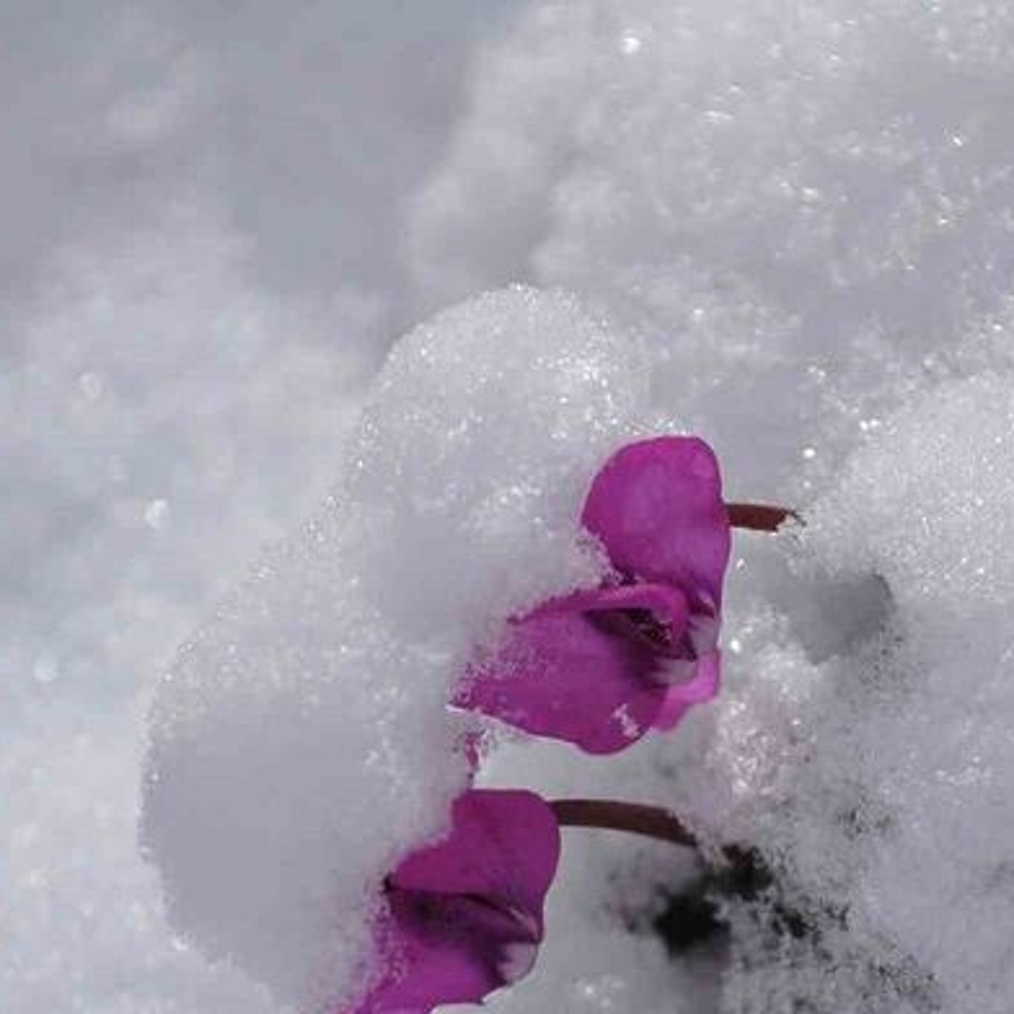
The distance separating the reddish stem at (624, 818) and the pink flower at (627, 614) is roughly 20 millimeters.
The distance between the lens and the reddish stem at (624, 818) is 189 millimeters.
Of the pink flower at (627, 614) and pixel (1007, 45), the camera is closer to the pink flower at (627, 614).
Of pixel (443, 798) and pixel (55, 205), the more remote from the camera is pixel (55, 205).
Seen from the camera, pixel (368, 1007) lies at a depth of 174 millimeters.
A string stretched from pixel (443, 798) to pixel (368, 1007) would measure 13 millimeters.
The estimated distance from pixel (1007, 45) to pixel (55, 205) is 81 millimeters.
